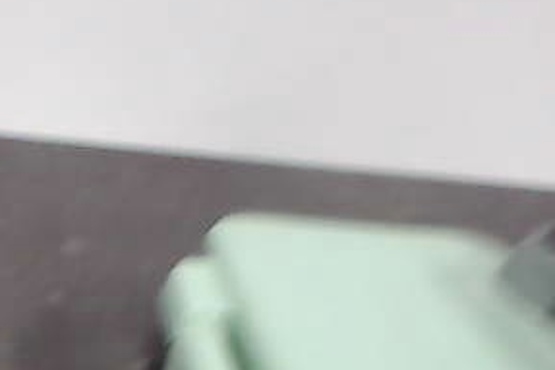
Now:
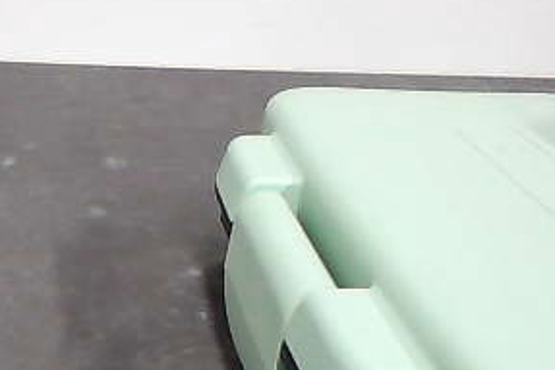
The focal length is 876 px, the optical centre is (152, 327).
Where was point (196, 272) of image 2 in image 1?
[139, 366]
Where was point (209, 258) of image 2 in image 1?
[152, 354]
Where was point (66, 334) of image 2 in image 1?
out of view
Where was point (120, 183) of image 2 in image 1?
[78, 269]
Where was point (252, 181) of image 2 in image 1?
[191, 306]
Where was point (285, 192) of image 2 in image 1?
[219, 319]
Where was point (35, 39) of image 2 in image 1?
[8, 115]
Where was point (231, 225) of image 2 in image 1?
[168, 345]
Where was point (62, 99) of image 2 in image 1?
[30, 177]
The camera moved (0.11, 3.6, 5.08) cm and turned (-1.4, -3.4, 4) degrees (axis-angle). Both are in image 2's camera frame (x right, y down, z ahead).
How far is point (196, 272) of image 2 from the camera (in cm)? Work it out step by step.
In image 1: (139, 366)
Lens distortion: small
Corrected for the turn = (139, 366) rotated by (1.4, 3.4, -4) degrees = (193, 344)
Parallax in y = 344 - 272 = 72 px
Pixels from centre = 344 - 327 = 17 px
Depth = (focal length × move down - pixels from centre × move ahead) / parallax = (876 × 3.6 - 17 × 5.08) / 72 = (3153.6 - 86.36) / 72 = 3067.24 / 72 = 42.6 cm
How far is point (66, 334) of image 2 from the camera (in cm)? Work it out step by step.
In image 1: out of view, so can't triangulate
Depth by eye ≈ 37.7 cm
